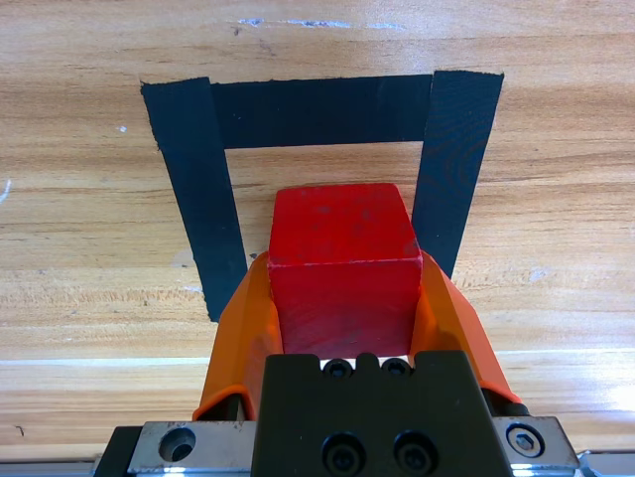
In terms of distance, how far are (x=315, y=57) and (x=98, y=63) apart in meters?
0.059

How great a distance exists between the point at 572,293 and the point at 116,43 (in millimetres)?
188

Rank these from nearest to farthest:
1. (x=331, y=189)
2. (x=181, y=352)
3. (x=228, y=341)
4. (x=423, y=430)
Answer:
(x=423, y=430) → (x=228, y=341) → (x=331, y=189) → (x=181, y=352)

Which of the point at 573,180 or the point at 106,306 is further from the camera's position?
the point at 106,306

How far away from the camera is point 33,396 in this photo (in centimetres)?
21.3

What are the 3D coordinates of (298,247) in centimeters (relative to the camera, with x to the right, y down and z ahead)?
(-0.5, 0.2, 10.8)

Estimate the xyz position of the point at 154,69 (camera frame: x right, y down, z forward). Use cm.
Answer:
(-4.5, -4.8, 10.7)

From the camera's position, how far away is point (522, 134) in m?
0.119

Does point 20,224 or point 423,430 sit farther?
point 20,224

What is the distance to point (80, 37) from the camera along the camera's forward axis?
0.102 m

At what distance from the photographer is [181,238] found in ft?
0.474

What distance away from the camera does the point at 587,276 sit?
6.21 inches

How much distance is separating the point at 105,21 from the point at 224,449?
0.107 m

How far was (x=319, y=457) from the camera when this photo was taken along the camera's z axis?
63 millimetres

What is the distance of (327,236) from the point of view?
11.1cm

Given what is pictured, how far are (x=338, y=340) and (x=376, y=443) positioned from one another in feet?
0.194

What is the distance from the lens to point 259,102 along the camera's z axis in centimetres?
11.3

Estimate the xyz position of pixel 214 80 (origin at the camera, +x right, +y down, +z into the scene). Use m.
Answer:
(-0.029, -0.045, 0.109)

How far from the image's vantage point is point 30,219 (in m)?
0.139

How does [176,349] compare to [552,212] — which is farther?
[176,349]

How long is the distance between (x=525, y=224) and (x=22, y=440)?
313mm

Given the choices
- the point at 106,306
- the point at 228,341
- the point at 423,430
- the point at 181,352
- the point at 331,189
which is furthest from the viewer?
the point at 181,352

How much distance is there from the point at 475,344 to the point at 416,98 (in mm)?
69
